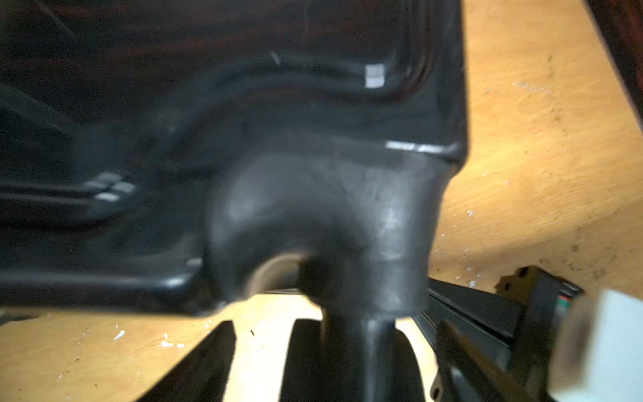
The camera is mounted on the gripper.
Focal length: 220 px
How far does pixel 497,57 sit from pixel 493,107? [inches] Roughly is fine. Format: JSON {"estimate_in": 3}
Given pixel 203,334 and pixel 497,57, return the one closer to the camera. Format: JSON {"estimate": "pixel 203,334"}
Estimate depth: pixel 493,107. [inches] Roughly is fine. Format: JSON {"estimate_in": 13}
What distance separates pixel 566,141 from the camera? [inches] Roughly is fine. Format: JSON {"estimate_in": 14}
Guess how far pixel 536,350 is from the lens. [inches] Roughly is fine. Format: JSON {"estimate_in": 5}
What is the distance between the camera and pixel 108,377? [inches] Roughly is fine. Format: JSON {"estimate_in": 9}
